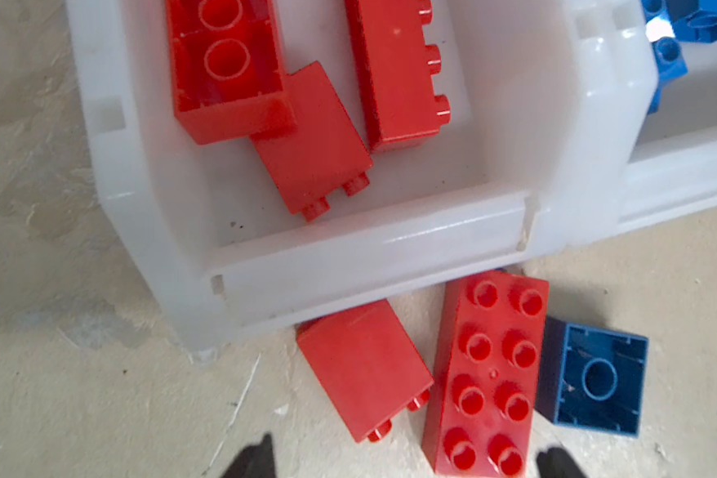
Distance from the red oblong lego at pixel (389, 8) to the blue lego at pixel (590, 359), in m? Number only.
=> 0.13
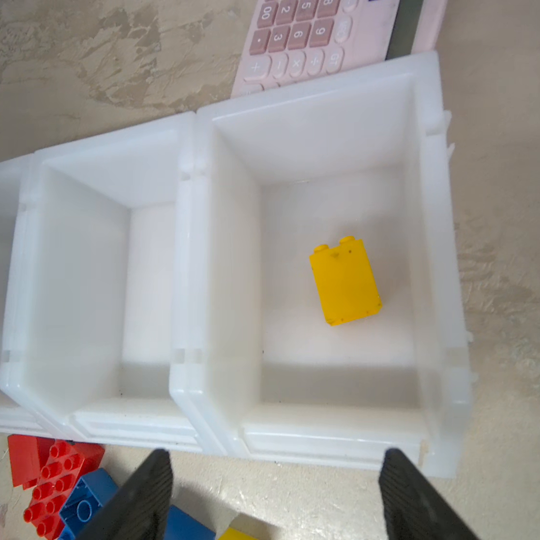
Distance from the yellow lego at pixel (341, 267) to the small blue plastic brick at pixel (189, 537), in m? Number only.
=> 0.19
